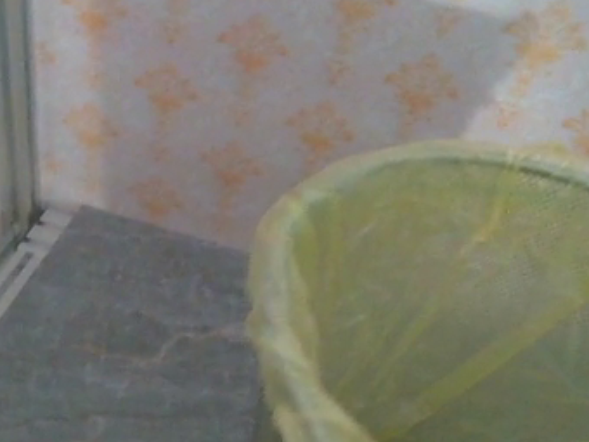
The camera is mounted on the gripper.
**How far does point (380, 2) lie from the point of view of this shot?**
536 mm

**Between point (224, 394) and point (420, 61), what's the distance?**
314 mm

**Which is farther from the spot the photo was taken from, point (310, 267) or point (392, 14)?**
point (392, 14)

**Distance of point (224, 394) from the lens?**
565 mm

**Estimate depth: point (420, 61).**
558 mm

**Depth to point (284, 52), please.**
573 mm

